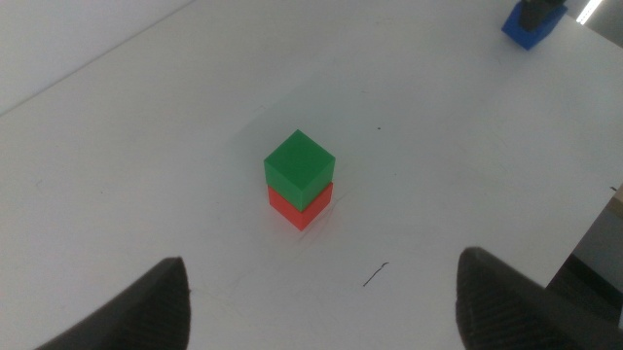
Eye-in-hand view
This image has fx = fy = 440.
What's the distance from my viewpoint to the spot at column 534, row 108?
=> 0.583 meters
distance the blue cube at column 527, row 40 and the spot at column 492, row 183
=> 0.215 meters
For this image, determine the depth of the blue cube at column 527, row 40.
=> 0.597 meters
